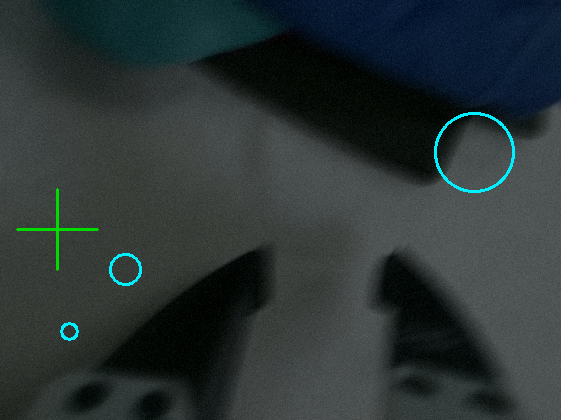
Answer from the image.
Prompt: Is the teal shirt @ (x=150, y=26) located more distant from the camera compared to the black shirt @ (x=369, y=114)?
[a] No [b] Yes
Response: [a] No

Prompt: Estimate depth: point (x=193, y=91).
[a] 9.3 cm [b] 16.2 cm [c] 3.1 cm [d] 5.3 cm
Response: [b] 16.2 cm

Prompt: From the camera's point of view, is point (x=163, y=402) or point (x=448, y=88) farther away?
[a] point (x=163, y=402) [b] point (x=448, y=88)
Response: [b] point (x=448, y=88)

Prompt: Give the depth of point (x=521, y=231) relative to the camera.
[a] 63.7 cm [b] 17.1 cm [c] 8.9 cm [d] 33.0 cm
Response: [b] 17.1 cm

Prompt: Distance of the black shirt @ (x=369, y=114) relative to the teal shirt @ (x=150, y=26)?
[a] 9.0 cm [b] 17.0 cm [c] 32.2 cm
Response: [a] 9.0 cm

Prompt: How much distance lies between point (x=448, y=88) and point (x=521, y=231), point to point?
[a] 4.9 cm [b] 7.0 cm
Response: [b] 7.0 cm

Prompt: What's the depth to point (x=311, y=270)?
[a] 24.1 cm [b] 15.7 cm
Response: [b] 15.7 cm

